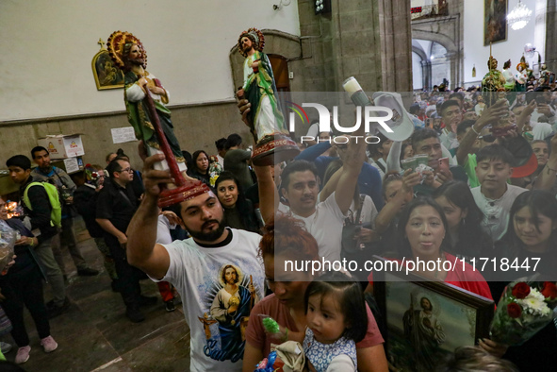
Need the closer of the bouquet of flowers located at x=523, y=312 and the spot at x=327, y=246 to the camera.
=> bouquet of flowers located at x=523, y=312
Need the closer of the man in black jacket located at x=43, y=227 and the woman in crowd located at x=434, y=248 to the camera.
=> woman in crowd
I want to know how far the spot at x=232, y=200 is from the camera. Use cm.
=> 363.5
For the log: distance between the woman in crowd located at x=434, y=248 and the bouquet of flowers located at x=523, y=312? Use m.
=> 0.325
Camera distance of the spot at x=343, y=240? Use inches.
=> 63.0
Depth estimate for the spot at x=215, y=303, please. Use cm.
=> 227.8
